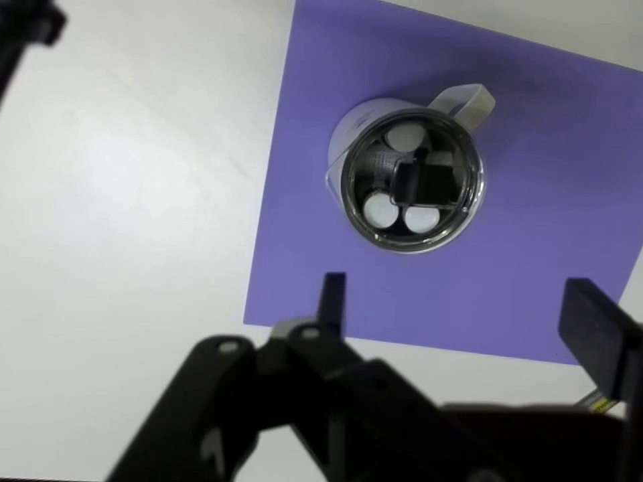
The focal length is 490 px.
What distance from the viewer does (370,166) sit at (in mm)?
295

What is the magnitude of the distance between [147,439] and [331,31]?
12.17 inches

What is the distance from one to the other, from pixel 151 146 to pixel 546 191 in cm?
30.4

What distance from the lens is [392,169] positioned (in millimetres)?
301

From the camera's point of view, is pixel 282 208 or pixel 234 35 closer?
pixel 234 35

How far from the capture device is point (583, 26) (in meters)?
0.34

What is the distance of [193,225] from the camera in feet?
1.25

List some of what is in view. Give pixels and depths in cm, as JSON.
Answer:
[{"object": "handle", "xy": [473, 107], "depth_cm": 27.7}]

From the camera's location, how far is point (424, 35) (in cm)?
34.2

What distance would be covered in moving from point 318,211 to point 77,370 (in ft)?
0.77

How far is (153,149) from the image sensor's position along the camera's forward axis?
360 mm

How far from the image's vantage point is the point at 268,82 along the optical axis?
34.8cm

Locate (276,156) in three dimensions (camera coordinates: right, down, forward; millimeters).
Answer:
(-32, -61, 364)

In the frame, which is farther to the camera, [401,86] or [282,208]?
[282,208]

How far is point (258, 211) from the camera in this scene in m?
0.38

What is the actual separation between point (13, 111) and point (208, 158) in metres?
0.13

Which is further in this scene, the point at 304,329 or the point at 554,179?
the point at 554,179

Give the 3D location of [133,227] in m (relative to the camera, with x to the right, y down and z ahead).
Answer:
(-0.138, -0.010, 0.378)
